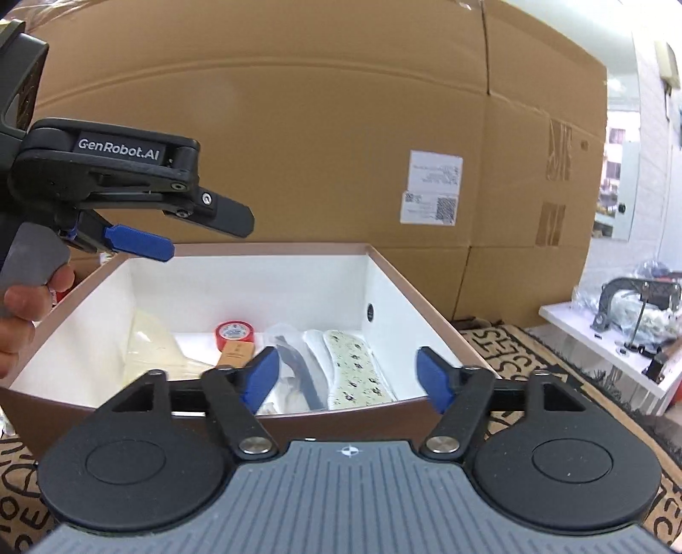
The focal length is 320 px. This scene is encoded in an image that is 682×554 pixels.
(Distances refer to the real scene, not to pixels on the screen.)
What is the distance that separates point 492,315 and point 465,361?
1.155ft

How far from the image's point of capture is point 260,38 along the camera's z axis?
264 mm

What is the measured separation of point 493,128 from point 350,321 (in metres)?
0.324

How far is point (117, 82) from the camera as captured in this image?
0.779ft

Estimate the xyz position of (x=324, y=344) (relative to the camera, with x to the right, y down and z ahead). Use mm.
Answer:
(-30, 75, 355)

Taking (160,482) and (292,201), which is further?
(292,201)

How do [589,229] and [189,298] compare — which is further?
[589,229]

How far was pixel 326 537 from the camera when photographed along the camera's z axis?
1.28 inches

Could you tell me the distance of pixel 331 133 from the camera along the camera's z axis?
325 millimetres

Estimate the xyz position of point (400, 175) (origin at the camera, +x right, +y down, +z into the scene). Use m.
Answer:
(0.058, -0.121, 0.362)

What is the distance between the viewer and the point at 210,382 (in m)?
0.084

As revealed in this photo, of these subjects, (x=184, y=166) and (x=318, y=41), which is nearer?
(x=184, y=166)

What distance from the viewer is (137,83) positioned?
0.247m

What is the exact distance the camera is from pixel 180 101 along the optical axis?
271 millimetres

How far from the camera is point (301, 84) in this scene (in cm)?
29.6

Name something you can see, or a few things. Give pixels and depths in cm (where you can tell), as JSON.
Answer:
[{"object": "box", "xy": [408, 293], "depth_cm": 26.8}, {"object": "clear bag", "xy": [298, 366]}, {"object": "pale bag", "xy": [154, 349], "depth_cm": 25.6}, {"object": "small brown card", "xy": [235, 353], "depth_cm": 30.7}, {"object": "red tape roll", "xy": [234, 331], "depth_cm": 35.2}, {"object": "white table", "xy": [605, 341], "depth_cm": 39.2}]

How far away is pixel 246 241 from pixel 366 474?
337mm
